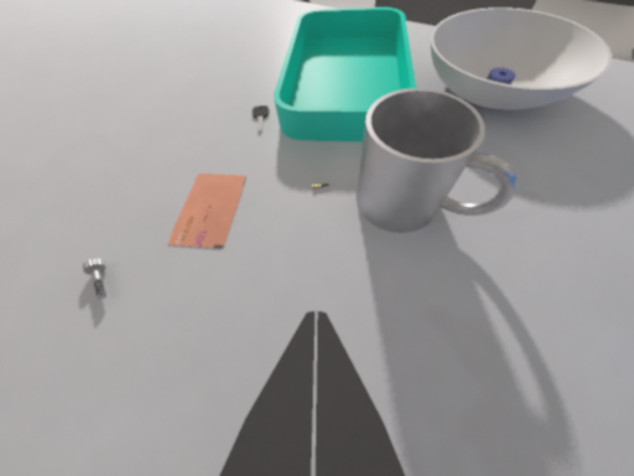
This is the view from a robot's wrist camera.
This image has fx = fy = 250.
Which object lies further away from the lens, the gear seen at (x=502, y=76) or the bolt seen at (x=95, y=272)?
gear

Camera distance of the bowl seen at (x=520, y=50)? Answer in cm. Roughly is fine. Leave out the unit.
32

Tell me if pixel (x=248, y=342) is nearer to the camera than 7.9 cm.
no

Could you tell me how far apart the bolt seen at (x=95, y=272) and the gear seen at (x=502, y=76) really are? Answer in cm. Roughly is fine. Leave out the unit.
47

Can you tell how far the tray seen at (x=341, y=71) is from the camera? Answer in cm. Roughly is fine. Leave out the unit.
34

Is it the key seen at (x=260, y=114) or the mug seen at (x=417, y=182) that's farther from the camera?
key

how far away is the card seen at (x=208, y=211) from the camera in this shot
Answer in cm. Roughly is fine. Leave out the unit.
24

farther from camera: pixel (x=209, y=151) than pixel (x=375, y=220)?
yes

